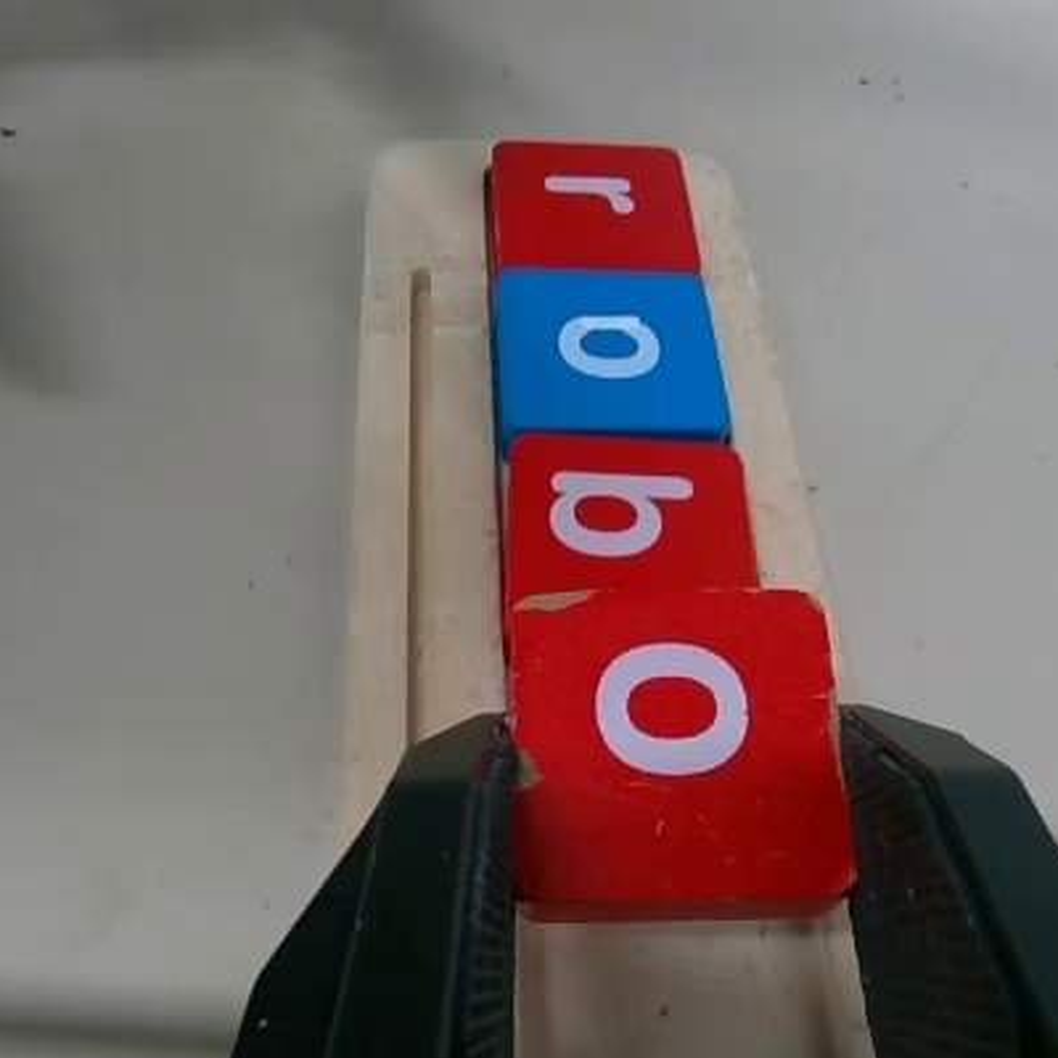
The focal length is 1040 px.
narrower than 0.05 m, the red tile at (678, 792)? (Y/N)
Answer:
Y
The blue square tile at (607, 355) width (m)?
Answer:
Best guess: 0.032 m.
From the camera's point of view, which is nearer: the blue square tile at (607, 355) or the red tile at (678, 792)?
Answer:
The red tile is closer to the camera.
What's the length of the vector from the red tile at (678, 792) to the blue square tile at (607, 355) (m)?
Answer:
The distance is about 0.075 m.
